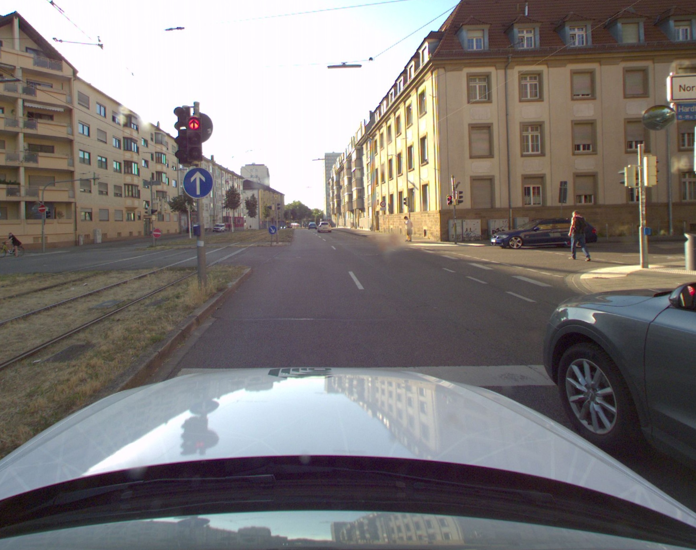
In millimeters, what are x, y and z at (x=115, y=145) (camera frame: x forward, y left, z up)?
(39529, 26568, 14441)

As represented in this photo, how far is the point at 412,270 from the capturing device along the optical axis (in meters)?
12.1

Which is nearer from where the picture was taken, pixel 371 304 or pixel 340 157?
pixel 371 304

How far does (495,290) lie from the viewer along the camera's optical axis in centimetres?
888

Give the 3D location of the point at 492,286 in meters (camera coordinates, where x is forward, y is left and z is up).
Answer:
(9.40, -3.21, -0.19)

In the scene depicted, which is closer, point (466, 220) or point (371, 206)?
point (466, 220)

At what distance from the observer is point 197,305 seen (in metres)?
6.44

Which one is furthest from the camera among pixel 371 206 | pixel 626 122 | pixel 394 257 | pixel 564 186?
pixel 371 206

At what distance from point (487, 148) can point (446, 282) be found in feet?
62.8

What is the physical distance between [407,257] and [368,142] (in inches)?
1405

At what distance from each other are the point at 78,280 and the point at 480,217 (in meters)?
23.0

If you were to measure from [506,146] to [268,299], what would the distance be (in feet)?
76.1

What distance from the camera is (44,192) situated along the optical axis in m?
28.4

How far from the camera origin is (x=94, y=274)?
433 inches

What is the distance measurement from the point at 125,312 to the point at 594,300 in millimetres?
6291

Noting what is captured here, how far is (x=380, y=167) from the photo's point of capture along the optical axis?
41.6 meters

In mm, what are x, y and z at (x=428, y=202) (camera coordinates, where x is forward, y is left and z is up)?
(28466, -5678, 5254)

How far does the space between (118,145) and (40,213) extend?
1914cm

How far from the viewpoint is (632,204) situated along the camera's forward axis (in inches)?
1059

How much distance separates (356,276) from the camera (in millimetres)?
10732

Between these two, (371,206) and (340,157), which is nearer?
(371,206)

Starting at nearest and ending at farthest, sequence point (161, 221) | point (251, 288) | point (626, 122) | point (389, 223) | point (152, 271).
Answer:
1. point (251, 288)
2. point (152, 271)
3. point (626, 122)
4. point (389, 223)
5. point (161, 221)

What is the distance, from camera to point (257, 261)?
14429 millimetres
